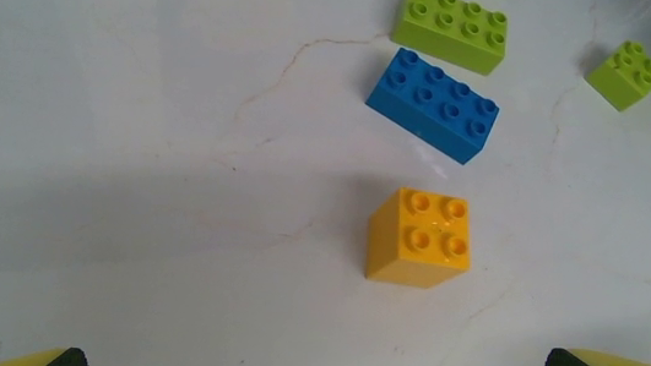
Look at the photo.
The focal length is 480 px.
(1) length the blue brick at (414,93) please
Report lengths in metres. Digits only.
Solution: 0.061
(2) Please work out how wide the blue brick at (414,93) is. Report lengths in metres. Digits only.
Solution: 0.035
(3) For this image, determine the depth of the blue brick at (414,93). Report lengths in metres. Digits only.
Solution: 0.246
